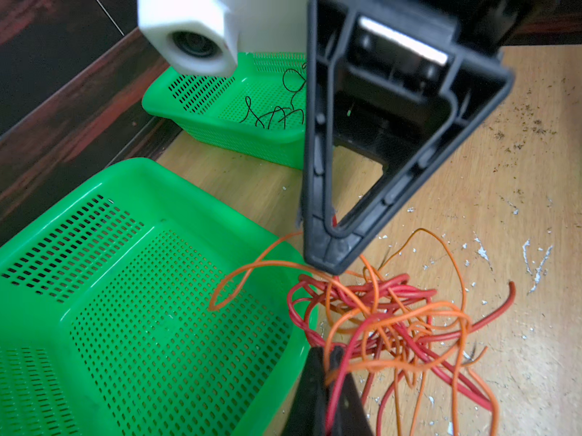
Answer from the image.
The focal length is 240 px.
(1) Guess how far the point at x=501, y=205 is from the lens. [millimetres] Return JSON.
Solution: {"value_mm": 248}
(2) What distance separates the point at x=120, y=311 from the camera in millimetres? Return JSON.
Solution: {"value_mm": 338}
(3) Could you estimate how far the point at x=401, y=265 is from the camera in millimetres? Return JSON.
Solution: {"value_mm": 253}
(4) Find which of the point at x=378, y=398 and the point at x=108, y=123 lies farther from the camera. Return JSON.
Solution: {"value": "point at x=108, y=123"}
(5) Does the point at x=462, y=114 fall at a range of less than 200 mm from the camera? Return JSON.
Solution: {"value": true}
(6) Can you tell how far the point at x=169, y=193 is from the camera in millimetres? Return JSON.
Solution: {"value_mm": 308}
